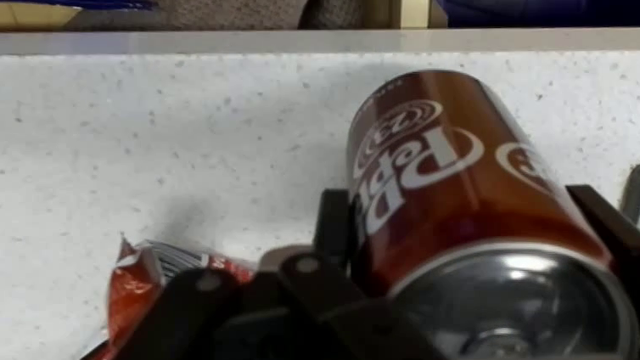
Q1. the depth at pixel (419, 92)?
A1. Roughly 183 millimetres from the viewpoint.

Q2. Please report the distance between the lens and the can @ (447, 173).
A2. It's about 141 millimetres away.

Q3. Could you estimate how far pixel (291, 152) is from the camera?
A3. About 253 millimetres from the camera.

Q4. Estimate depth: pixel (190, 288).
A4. 116 millimetres from the camera.

